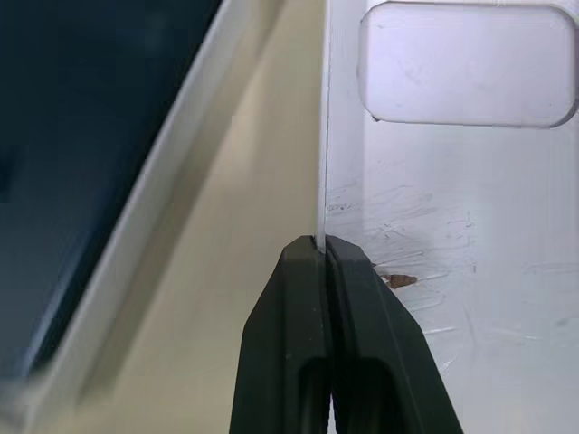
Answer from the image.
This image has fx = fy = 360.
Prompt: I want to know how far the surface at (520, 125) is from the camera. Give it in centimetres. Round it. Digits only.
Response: 11

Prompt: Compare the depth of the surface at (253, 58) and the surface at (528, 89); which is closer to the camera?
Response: surface at (528, 89)

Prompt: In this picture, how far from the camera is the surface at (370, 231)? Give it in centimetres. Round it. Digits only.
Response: 10

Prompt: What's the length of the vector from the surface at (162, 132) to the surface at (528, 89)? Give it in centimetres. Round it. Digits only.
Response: 12

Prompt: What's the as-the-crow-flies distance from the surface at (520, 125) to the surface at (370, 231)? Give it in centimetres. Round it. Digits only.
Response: 6

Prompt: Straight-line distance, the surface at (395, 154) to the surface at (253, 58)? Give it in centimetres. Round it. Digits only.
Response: 6

